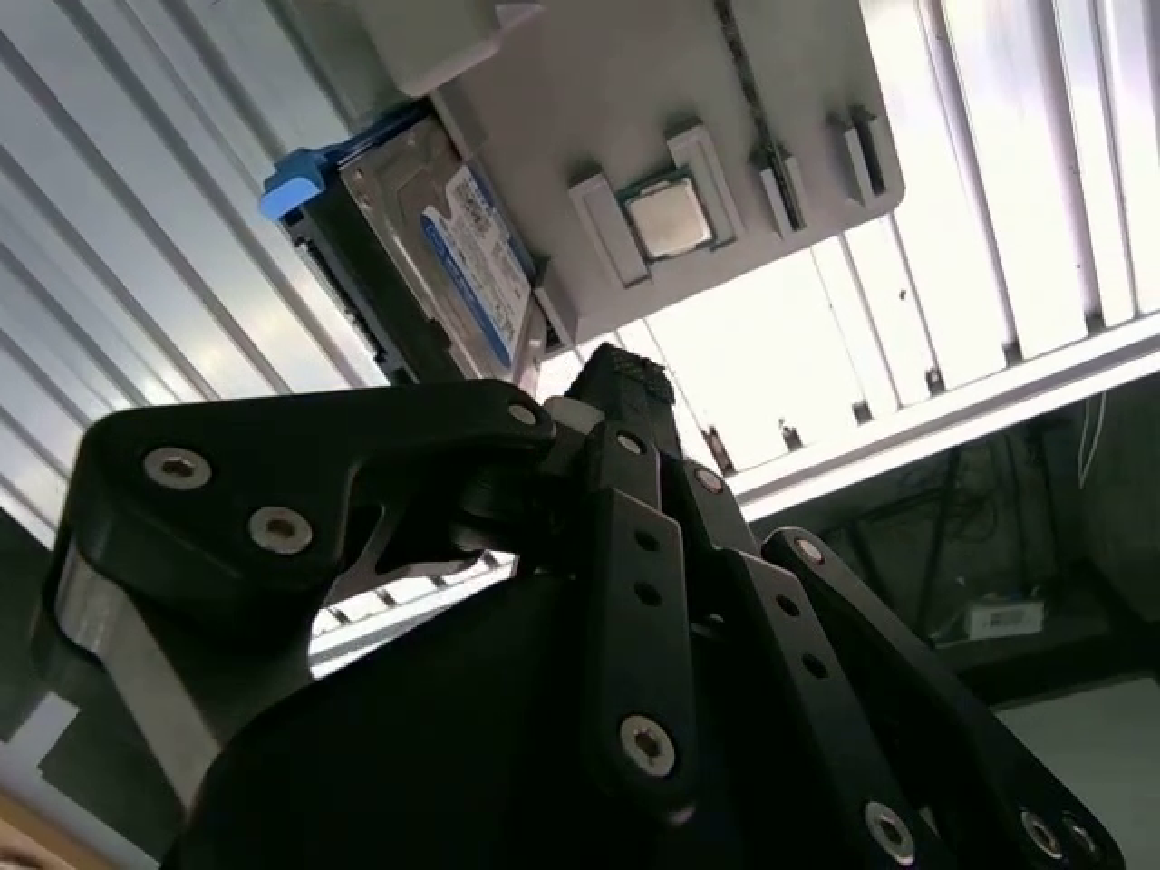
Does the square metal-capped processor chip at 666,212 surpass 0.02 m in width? yes
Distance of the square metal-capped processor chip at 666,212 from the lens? Depth: 32.4 cm.
